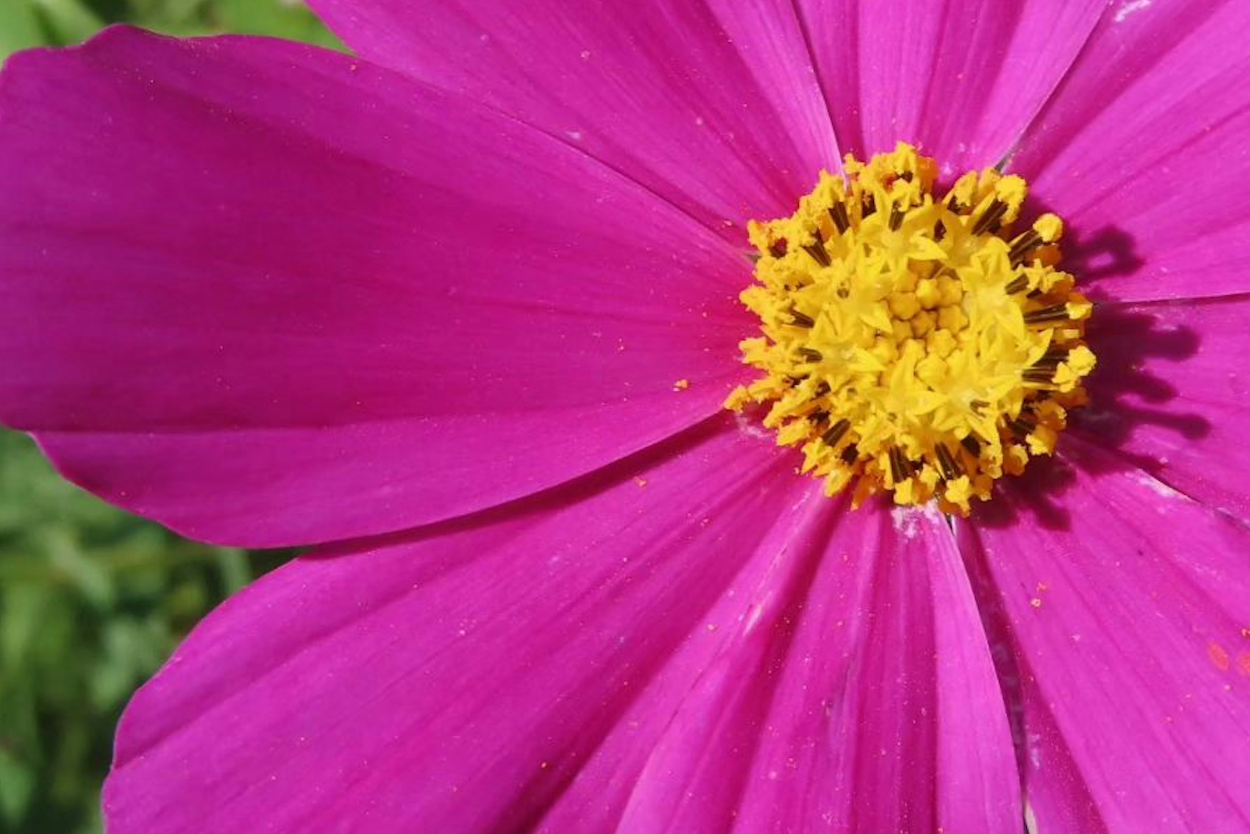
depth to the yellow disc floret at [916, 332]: 11.4 cm.
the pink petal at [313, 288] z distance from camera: 10.5 cm.
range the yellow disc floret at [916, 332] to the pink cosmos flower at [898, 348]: 0.1 cm.
